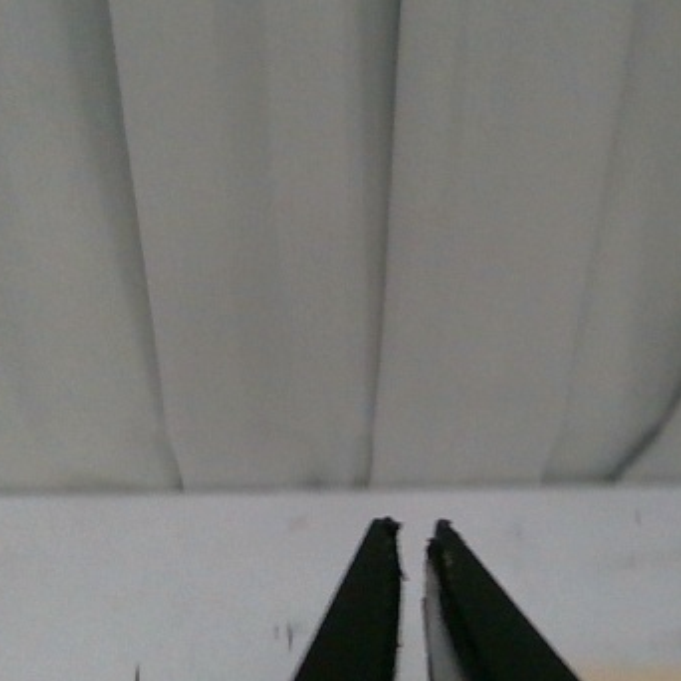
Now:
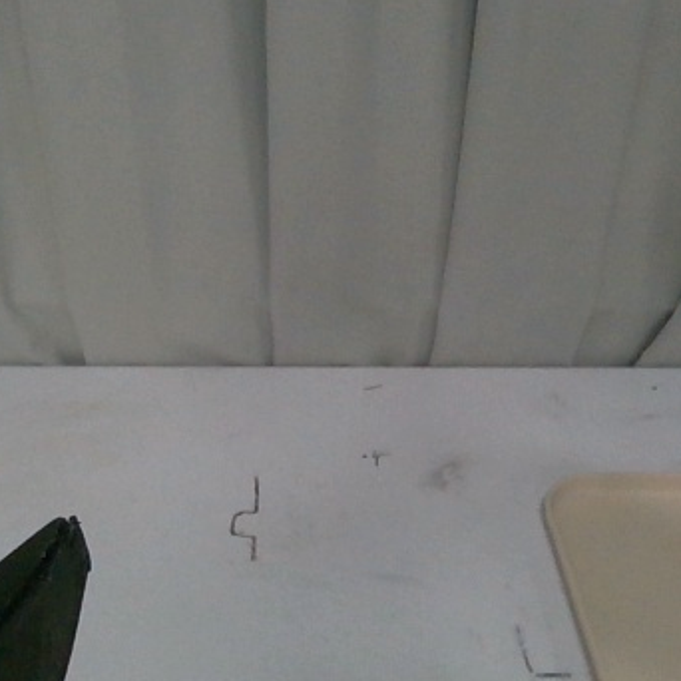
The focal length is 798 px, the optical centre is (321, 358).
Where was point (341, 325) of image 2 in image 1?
[256, 451]
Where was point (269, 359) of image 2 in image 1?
[178, 483]
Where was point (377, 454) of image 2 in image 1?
[291, 629]
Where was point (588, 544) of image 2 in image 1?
out of view
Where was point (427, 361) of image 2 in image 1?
[365, 486]
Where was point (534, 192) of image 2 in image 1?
[482, 302]
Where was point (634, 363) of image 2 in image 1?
[615, 478]
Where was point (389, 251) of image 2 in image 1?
[306, 372]
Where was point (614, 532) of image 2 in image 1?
out of view
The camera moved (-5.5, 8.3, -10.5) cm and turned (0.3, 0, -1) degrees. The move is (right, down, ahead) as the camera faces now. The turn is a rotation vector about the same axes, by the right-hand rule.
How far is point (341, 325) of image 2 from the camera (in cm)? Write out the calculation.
Same point in image 1: (256, 451)
Lens distortion: small
With the camera's turn undone = (256, 451) rotated by (-0.3, 0, 1) degrees = (254, 454)
Shift in y = 454 - 325 = 129 px
Pixels from centre = 454 - 358 = 96 px
Depth = (focal length * move down - pixels from centre * move ahead) / shift = (798 * 8.3 - 96 * (-10.5)) / 129 = (6623.4 - (-1008)) / 129 = 7631.4 / 129 = 59.2 cm
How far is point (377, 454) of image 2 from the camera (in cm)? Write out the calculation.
Same point in image 1: (291, 629)
Lens distortion: small
With the camera's turn undone = (291, 629) rotated by (-0.3, 0, 1) degrees = (286, 633)
Shift in y = 633 - 454 = 179 px
Pixels from centre = 633 - 358 = 275 px
Depth = (focal length * move down - pixels from centre * move ahead) / shift = (798 * 8.3 - 275 * (-10.5)) / 179 = (6623.4 - (-2887.5)) / 179 = 9510.9 / 179 = 53.1 cm
